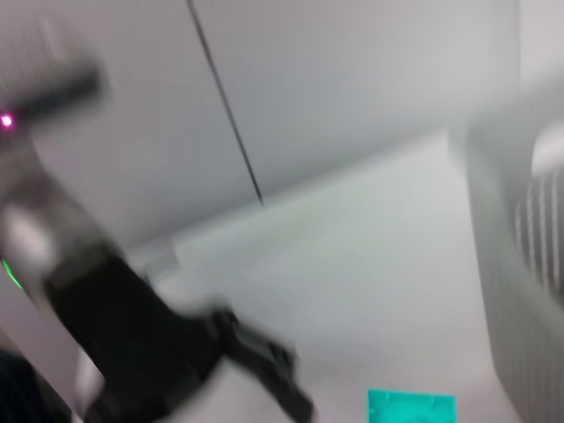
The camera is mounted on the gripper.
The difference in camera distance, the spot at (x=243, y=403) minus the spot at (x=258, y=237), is -18.0 cm.
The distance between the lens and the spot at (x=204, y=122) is 66.0 cm.
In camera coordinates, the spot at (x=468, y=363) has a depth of 42.6 cm.
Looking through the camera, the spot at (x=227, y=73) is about 63.5 cm away.
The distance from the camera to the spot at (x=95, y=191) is 67.2 cm.
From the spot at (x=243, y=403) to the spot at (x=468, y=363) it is 18.9 cm.
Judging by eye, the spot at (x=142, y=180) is 68.0 cm from the camera.
